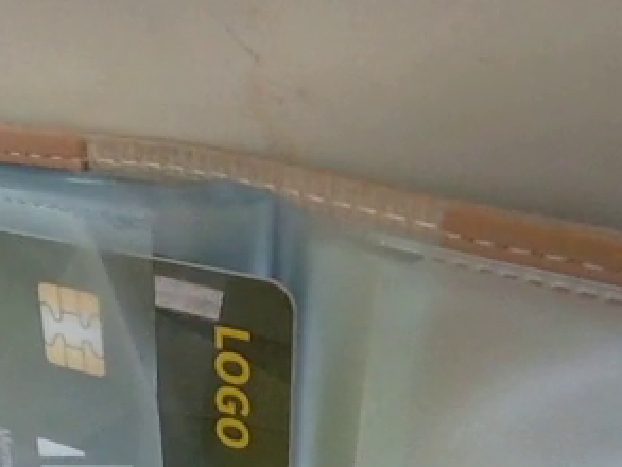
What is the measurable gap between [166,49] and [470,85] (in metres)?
0.03

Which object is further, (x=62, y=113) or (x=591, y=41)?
(x=62, y=113)

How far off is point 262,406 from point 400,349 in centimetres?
1.8

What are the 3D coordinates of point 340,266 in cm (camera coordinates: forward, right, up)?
(9.1, 0.3, -0.4)

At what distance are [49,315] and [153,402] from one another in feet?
0.06

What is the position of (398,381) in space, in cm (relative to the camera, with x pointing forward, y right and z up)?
(9.4, 0.9, -1.6)

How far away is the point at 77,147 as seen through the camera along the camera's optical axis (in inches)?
3.86

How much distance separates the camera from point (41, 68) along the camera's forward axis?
0.10 meters

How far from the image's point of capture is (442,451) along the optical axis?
9.6cm

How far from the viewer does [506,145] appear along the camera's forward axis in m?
0.08

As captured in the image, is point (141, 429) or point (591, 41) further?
point (141, 429)

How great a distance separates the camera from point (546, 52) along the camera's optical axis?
0.255ft

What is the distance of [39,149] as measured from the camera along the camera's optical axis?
0.328 ft

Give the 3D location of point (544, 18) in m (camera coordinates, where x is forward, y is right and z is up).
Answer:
(0.077, 0.019, 0.018)

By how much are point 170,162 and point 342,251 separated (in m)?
0.02

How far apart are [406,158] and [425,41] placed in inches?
0.44

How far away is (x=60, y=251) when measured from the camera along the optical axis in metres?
0.10

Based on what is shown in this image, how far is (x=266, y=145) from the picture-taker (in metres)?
0.09

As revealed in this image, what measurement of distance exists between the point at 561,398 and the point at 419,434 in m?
0.02

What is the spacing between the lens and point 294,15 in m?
0.08
